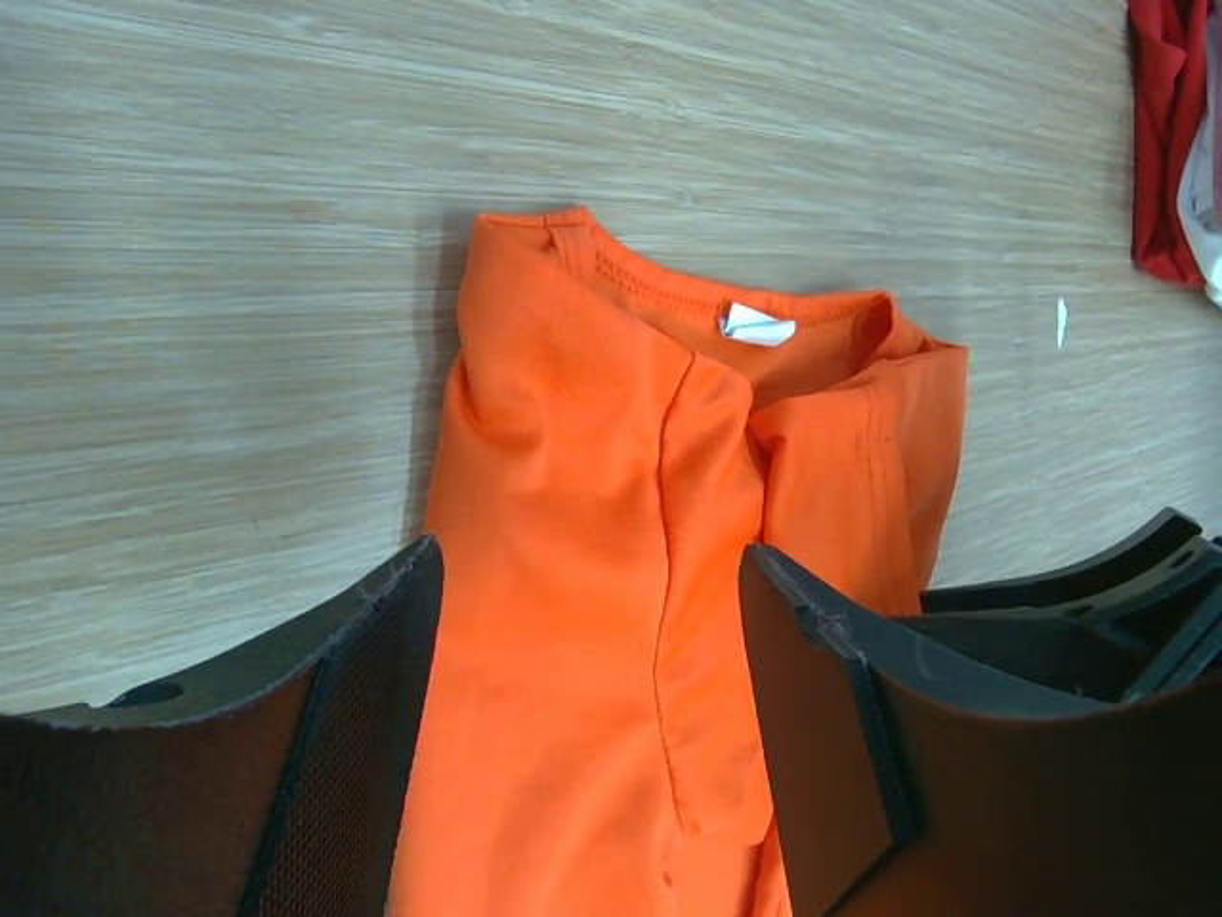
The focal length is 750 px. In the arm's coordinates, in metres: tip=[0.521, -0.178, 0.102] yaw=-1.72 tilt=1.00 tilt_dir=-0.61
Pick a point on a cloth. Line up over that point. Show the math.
Cloth: at (625, 444)
Spot straight below the gripper: (451, 523)
Error right in the picture ≈ 0.061 m
Error up in the picture ≈ 0.022 m
Picture right, in the arm's axes = (cos(yaw), sin(yaw)) = (cos(-1.72), sin(-1.72)) = (-0.149, -0.989)
Picture up, in the arm's axes = (-sin(yaw), cos(yaw)) = (0.989, -0.149)
Move = error right × picture right + error up × picture up = 0.061 × (-0.149, -0.989) + 0.022 × (0.989, -0.149) = (0.013, -0.064) m
New position = tip + move = (0.521, -0.178) + (0.013, -0.064) = (0.534, -0.242) m
Distance to move = √(0.013² + (-0.064)²) = 0.065 m
Lined up already (within 0.02 m)? 0.065 ≥ 0.02, so no
